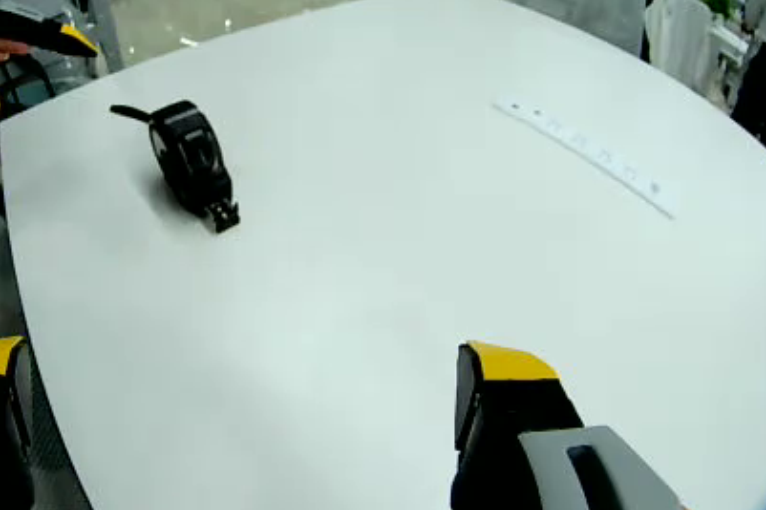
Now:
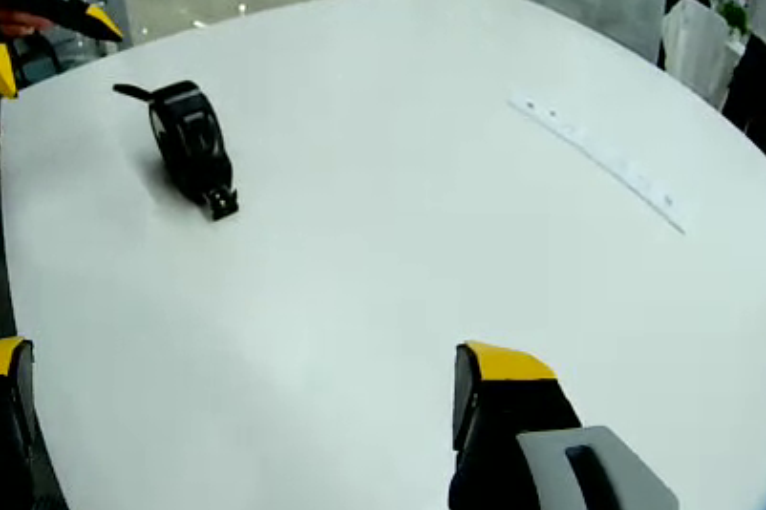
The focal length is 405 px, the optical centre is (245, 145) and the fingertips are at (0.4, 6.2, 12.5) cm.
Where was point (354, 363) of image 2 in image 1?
[356, 361]
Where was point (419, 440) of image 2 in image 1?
[422, 441]
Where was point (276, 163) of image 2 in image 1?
[272, 175]
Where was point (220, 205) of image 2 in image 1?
[222, 217]
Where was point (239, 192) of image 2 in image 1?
[239, 205]
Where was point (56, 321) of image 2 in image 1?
[63, 338]
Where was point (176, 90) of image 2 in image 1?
[175, 110]
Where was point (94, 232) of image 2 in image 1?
[100, 248]
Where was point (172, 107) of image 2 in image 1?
[172, 127]
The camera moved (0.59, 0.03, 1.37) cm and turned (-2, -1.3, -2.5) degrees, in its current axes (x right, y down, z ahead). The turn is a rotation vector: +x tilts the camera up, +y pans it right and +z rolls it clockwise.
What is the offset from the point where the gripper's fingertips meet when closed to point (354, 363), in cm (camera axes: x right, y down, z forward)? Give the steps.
Match in image 1: (356, 361)
Lens distortion: too large to triangulate
Depth ≈ 21.2 cm
Right of the camera ≈ 6.5 cm
Down from the camera ≈ 13.1 cm
Offset = (right, down, depth) - fingertips = (6.5, 13.1, 21.2) - (0.4, 6.2, 12.5) = (6.1, 6.9, 8.7) cm
Would the fingertips close on that exact spot? no
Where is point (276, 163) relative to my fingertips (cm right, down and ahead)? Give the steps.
Match in image 1: (272, 175)
Lens distortion: small
Corrected for the turn = (272, 175) rotated by (2, 1.3, 2.5) degrees = (280, 162)
Shift in x = 280 - 276 = 4 px, too small to triangulate
Depth ≈ 37.1 cm
Right of the camera = (x - centre x) · depth / focal length = (276 - 245) · 37.1 / 405 = 2.8 cm
Down from the camera = (y - centre y) · depth / focal length = (163 - 145) · 37.1 / 405 = 1.6 cm
Offset = (right, down, depth) - fingertips = (2.8, 1.6, 37.1) - (0.4, 6.2, 12.5) = (2.4, -4.6, 24.6) cm
Would the fingertips close on that exact spot? no
